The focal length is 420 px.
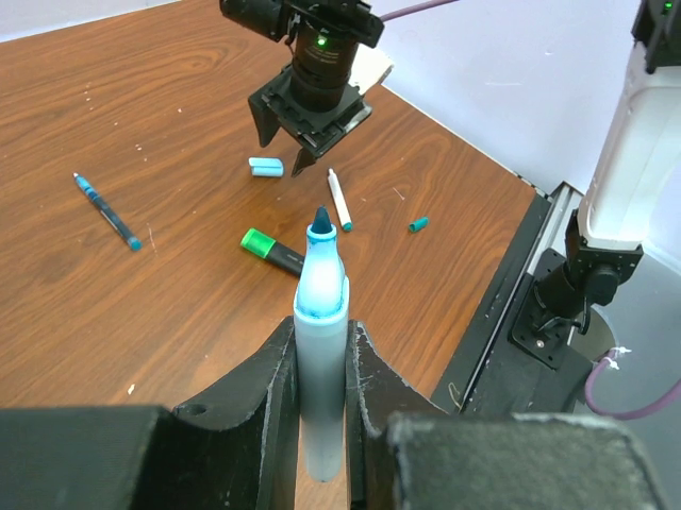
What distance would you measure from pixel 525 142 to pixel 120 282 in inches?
27.16

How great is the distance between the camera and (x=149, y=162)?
501mm

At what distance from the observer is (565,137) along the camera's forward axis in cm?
71.0

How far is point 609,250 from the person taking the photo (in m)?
0.435

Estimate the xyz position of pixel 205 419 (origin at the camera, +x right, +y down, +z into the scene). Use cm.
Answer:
(-2.2, 2.5, 6.4)

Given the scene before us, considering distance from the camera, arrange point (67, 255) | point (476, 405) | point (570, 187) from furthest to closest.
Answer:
point (570, 187) → point (476, 405) → point (67, 255)

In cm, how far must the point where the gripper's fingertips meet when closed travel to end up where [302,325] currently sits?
4.2

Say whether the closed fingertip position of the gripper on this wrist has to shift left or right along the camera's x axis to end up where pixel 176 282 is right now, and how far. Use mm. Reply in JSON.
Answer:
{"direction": "left", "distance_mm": 167}

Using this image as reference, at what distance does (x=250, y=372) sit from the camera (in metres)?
0.092

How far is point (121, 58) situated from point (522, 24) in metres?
0.610

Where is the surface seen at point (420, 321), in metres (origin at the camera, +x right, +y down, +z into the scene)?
(0.086, 0.074, 0.489)

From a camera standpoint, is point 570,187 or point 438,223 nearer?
point 438,223

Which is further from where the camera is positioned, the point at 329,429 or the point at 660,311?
the point at 660,311

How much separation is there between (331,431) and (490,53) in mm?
739

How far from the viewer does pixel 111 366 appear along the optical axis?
36.0 cm

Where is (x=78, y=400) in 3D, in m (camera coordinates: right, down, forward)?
(-0.222, 0.117, 0.338)

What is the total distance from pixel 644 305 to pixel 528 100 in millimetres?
380

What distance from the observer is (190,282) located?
0.428 metres

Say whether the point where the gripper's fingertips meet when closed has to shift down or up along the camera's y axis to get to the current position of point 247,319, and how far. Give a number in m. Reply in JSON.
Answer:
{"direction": "down", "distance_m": 0.038}

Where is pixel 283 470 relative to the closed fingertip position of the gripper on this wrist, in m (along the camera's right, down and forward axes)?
(-0.005, 0.021, -0.061)

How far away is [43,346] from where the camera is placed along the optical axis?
1.154 feet

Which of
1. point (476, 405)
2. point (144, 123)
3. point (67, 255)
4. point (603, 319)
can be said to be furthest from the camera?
point (603, 319)

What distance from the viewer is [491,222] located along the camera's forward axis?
635 millimetres

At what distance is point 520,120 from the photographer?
28.88 inches

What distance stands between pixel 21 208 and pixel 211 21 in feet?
1.574

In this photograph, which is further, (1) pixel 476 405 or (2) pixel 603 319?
(2) pixel 603 319

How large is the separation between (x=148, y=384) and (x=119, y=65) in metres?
0.468
